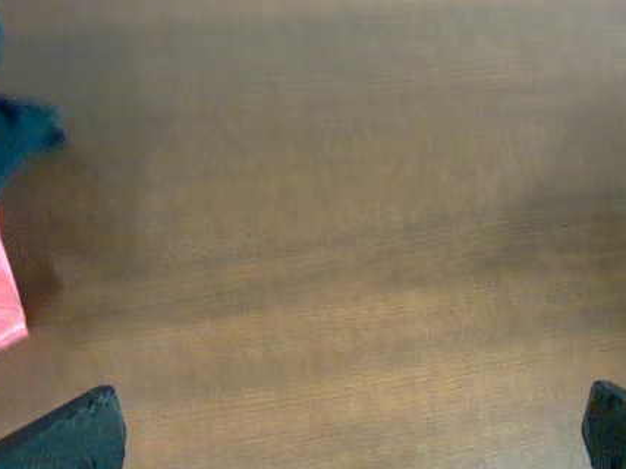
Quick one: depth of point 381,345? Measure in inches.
Looks like 11.6in.
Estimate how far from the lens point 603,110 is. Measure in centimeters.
It's about 38.8cm away.
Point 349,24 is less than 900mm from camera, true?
Yes
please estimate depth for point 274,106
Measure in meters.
Around 0.388m.
